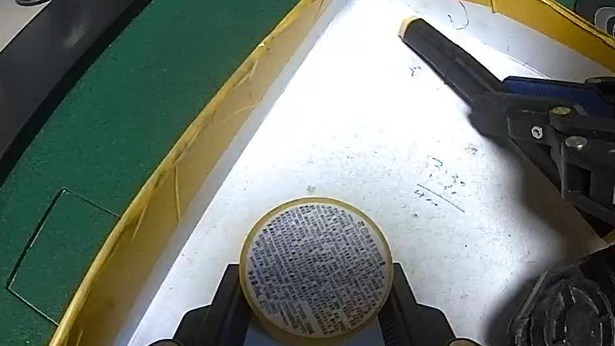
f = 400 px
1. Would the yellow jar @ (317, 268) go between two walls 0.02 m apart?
No.
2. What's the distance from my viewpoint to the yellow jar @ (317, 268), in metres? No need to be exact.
0.10 m.
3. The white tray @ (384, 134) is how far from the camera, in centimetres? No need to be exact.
16 cm.
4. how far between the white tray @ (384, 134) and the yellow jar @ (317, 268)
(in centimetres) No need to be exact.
8 cm.
